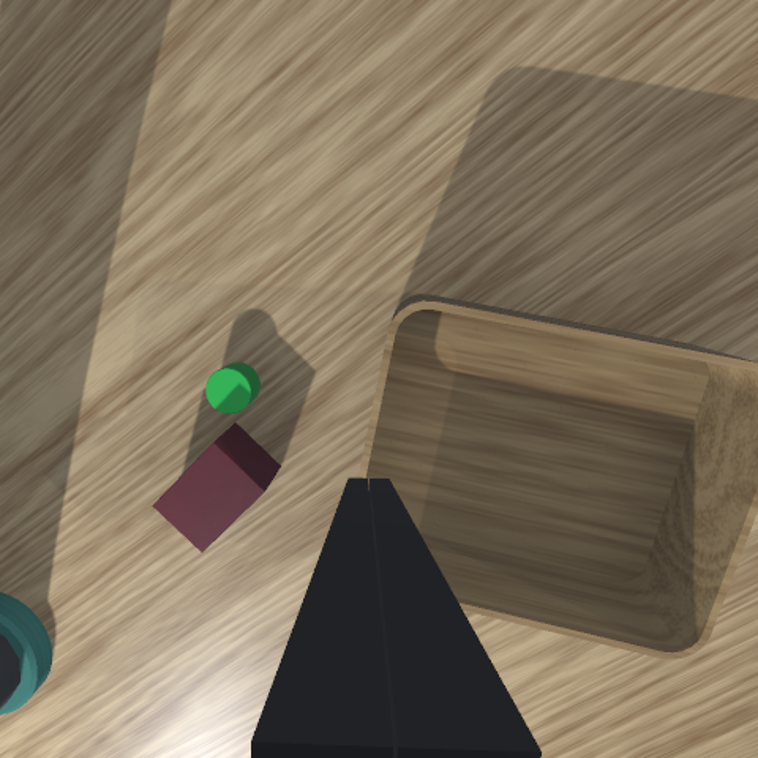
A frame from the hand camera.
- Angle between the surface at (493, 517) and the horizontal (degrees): 0 degrees
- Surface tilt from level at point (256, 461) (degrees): 90 degrees
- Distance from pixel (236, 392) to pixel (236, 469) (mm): 45mm
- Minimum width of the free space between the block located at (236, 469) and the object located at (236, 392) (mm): 11mm
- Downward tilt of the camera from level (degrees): 78 degrees
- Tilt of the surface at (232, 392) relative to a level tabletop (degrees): 0 degrees
